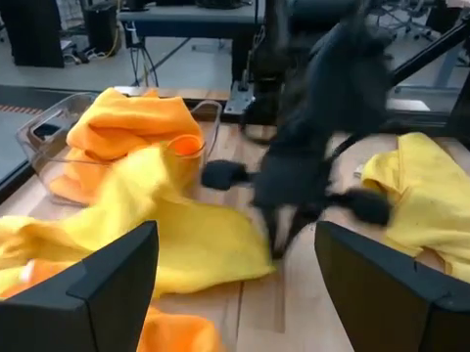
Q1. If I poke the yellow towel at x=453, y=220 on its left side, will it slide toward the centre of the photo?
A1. no

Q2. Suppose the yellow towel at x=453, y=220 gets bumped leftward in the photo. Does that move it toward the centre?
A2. yes

